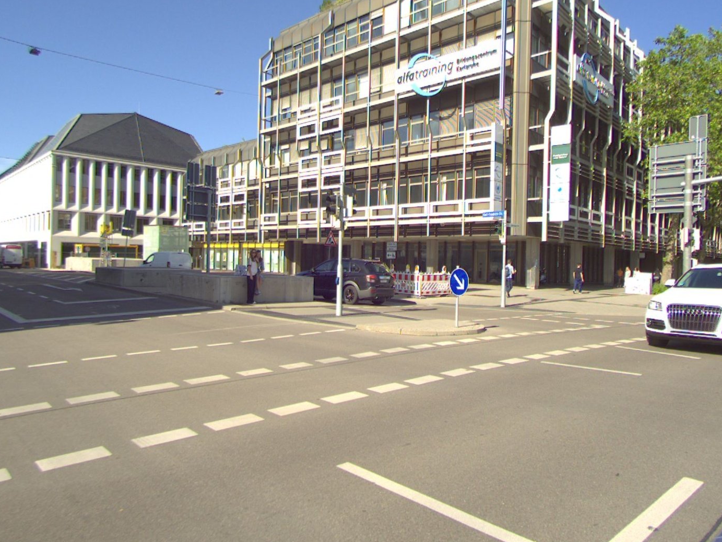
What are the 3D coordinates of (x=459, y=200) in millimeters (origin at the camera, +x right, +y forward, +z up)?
(5889, 31399, 4087)

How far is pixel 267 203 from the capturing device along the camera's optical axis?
50.3m

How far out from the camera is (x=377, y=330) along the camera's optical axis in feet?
36.7

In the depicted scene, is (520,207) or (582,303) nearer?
(582,303)

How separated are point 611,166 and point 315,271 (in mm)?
26473

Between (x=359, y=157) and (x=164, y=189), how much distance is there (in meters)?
39.0

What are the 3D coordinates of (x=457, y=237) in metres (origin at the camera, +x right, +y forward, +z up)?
(6.92, 37.83, 2.33)

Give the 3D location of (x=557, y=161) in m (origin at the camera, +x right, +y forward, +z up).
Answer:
(10.88, 29.29, 5.84)

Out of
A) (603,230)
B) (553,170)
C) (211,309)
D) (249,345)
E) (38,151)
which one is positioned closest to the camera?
(249,345)

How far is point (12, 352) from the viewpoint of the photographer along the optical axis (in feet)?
26.5

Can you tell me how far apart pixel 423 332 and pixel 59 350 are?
674 cm

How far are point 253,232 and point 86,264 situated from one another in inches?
601

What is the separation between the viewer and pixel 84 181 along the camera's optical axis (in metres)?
60.2

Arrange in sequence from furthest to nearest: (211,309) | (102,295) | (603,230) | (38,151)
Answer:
(38,151) > (603,230) > (102,295) > (211,309)

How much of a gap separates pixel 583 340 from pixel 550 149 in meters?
21.5

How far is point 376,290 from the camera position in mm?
18821

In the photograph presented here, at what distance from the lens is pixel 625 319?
16.1m

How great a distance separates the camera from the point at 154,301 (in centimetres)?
1641

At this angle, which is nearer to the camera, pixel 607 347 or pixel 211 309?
pixel 607 347

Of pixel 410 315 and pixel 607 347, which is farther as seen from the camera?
pixel 410 315

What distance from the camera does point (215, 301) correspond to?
15468 mm

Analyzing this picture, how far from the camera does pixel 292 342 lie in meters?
9.27

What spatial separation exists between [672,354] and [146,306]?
13.1 metres
